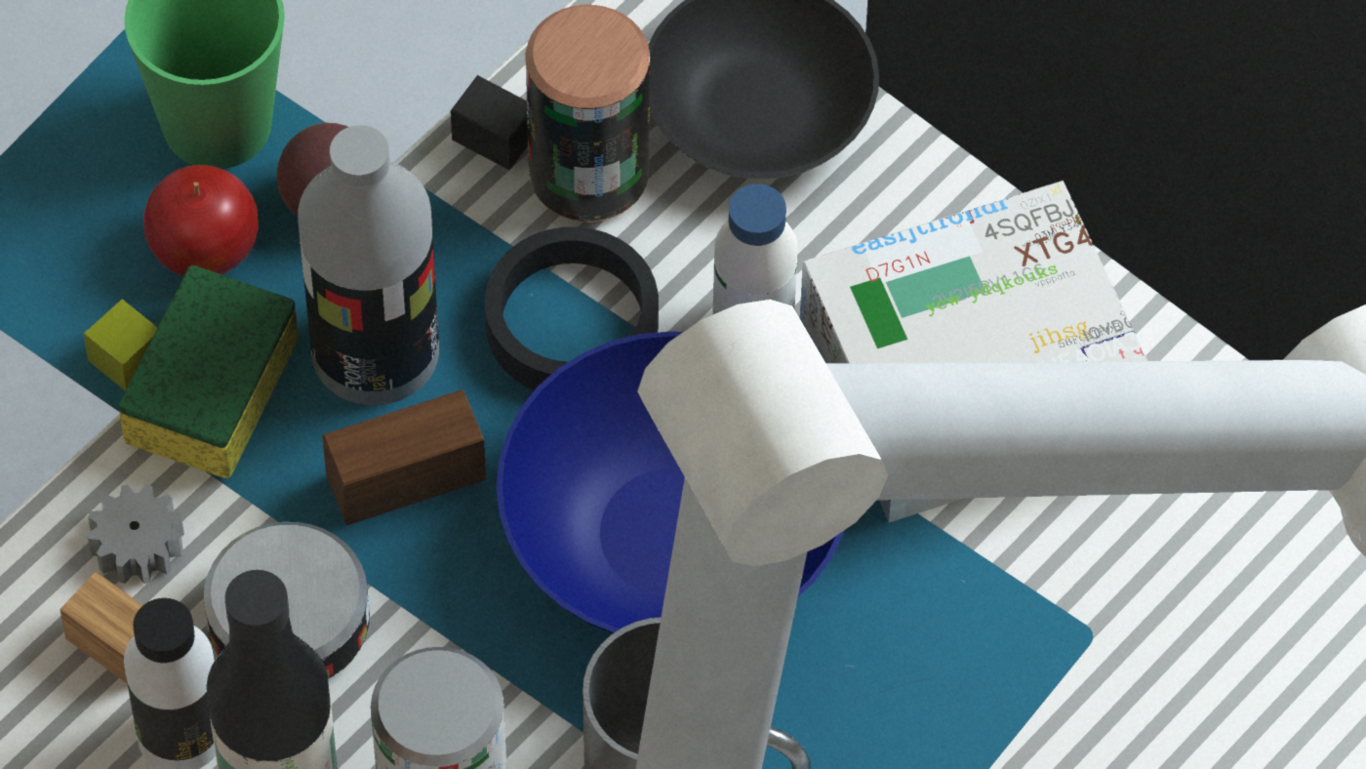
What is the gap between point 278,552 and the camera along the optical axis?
2.829m

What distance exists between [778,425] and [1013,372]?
0.398ft

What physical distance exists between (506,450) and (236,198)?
0.710ft

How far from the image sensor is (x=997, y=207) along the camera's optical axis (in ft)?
9.540

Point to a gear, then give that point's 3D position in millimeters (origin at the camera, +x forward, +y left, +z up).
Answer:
(136,534), at (2853, 287, -79)

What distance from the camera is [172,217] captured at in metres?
2.911

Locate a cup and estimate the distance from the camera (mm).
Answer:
(209, 73), 3009 mm

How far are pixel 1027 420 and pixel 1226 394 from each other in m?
0.095

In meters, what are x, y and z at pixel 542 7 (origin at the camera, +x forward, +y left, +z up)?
(3.893, 0.101, 0.270)

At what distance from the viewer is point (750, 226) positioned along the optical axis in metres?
2.826

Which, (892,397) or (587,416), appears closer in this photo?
(892,397)

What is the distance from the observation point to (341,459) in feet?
9.336

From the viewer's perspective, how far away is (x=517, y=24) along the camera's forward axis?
3.885 meters

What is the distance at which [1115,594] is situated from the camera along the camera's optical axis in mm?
2861

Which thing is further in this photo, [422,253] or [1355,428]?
[422,253]

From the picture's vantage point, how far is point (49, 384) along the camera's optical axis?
12.249 feet

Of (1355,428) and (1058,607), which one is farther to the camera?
(1058,607)

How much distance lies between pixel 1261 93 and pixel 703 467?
48.19 inches

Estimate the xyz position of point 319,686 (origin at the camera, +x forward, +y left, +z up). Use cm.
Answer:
(266.5, 17.8, -14.8)
